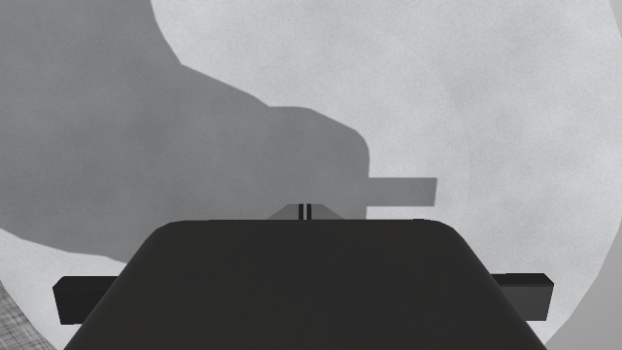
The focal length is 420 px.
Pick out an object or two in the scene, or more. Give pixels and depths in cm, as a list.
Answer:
- plate [307,128]: 16.6 cm

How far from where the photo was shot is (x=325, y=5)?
149 mm

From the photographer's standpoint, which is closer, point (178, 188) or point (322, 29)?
point (322, 29)

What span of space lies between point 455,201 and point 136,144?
131 mm

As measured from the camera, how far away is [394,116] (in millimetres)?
164

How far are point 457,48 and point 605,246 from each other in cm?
9.6

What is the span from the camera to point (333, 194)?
17.5cm

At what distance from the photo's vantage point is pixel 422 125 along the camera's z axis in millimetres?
165

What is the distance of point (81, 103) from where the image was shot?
0.512ft

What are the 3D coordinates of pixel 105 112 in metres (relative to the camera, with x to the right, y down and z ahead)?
(-0.077, -0.024, 0.160)

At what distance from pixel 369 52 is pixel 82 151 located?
0.379 feet

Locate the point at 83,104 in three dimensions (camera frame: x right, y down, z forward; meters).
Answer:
(-0.084, -0.026, 0.156)

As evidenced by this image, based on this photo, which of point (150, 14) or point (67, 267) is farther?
point (67, 267)

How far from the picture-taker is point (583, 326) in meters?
0.21

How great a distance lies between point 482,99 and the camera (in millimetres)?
159

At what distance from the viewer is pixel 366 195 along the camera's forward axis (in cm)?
17.6

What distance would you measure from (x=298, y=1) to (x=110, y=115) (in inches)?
3.24
